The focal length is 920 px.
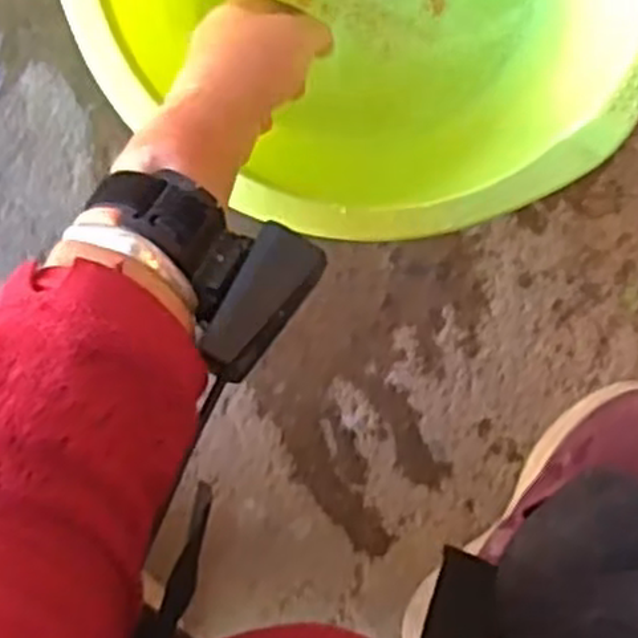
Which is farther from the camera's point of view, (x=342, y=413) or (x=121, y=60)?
(x=342, y=413)

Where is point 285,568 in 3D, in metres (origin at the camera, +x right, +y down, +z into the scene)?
(-0.023, 0.179, 0.698)

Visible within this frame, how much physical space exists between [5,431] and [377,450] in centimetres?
39.8

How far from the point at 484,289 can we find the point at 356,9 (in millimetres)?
218

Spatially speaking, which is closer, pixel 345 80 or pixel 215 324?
pixel 215 324

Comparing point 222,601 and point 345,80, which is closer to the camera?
point 345,80

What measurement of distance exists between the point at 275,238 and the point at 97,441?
0.127 meters

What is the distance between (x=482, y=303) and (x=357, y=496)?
169 mm

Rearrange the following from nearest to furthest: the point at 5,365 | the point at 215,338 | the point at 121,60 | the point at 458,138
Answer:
the point at 5,365, the point at 215,338, the point at 121,60, the point at 458,138

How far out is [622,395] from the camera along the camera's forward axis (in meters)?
0.641

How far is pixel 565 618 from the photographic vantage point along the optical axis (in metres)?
0.412

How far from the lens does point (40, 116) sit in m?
0.629

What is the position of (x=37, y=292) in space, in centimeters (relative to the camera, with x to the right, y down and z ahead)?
(-10.8, -1.1, 36.1)

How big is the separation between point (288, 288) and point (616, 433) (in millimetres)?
327

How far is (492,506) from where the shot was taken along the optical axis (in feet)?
2.273

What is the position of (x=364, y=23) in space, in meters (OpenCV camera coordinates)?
(0.031, -0.202, 0.606)

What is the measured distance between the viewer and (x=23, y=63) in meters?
0.622

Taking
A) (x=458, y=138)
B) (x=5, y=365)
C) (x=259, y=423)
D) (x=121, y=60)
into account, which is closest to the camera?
(x=5, y=365)

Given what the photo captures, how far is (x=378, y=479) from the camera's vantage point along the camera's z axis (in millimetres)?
687

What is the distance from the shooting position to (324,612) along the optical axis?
0.704 metres

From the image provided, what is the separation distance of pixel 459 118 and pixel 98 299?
1.101ft

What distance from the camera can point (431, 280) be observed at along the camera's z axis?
0.655 metres

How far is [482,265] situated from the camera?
2.143ft
